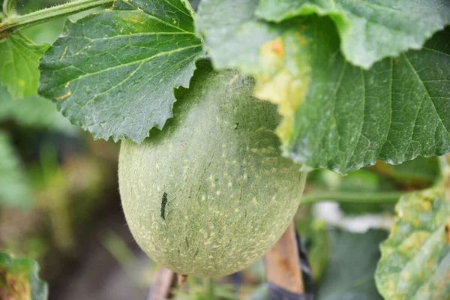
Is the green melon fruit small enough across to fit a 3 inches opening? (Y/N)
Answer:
N
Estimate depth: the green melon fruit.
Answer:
Around 19.2 inches.
